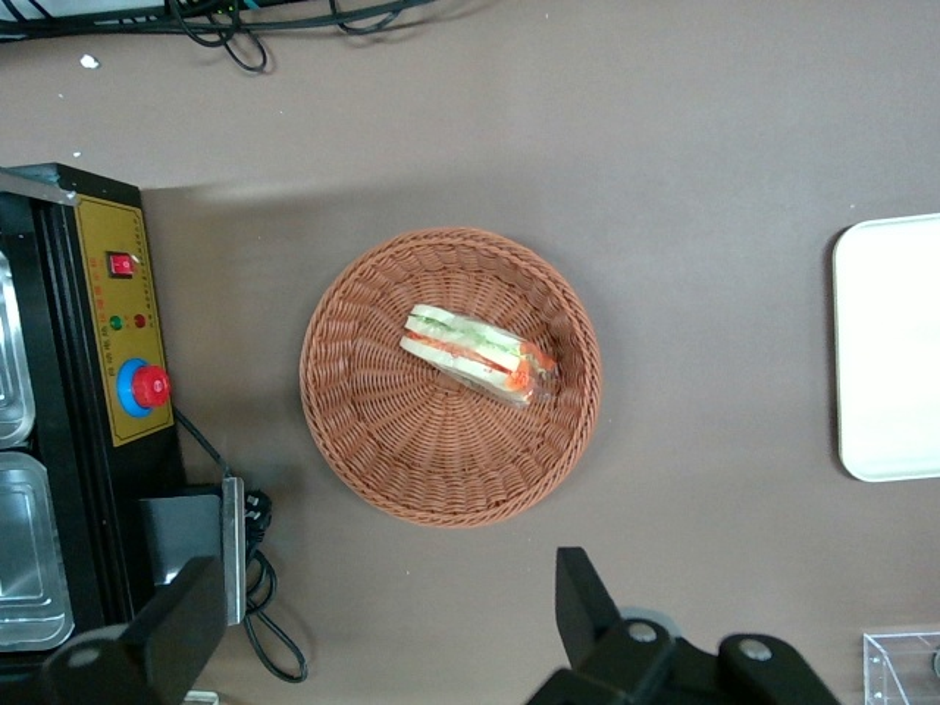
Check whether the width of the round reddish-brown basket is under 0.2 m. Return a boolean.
false

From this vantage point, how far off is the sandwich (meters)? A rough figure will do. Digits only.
0.49

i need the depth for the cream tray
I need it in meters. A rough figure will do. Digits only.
0.58

